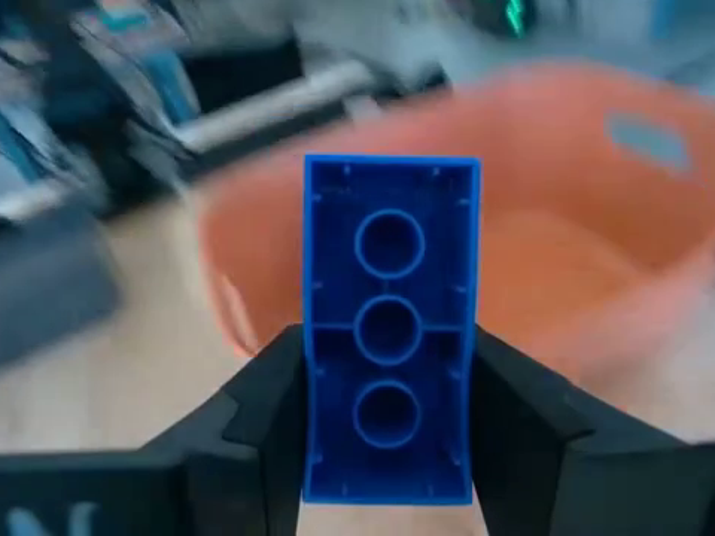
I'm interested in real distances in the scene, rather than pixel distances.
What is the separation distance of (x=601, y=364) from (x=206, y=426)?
0.807 feet

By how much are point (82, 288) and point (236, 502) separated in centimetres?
40.1

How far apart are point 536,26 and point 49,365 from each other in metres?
3.798

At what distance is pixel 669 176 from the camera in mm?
290

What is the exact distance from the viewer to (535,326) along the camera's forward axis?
0.321m

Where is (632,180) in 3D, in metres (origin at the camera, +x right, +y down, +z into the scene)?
(0.178, -0.056, 0.316)

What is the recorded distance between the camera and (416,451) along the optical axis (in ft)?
0.310

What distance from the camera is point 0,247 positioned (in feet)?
1.505

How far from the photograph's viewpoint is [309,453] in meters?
0.089

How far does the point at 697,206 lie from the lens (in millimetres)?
273

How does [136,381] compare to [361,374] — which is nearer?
[361,374]

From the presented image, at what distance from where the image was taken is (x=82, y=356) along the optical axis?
0.389m

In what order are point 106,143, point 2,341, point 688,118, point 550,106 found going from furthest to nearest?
point 106,143 → point 2,341 → point 550,106 → point 688,118

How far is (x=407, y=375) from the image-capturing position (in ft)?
0.306

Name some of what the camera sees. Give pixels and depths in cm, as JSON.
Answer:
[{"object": "blue block", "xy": [388, 298], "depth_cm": 8.8}]

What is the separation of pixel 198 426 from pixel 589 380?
0.255m

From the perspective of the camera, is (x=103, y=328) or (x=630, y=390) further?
(x=103, y=328)

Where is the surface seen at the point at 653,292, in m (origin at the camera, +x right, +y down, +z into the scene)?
(0.135, 0.011, 0.224)
